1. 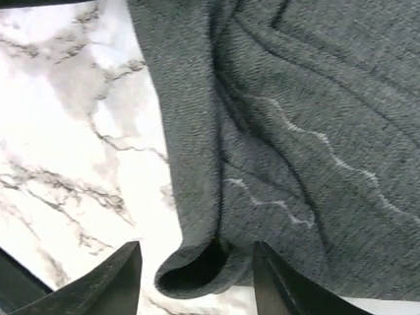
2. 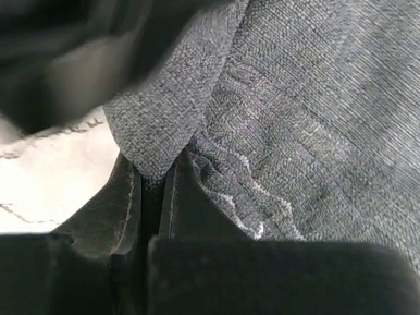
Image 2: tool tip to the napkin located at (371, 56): 3.1 in
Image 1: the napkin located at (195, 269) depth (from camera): 6.6 in
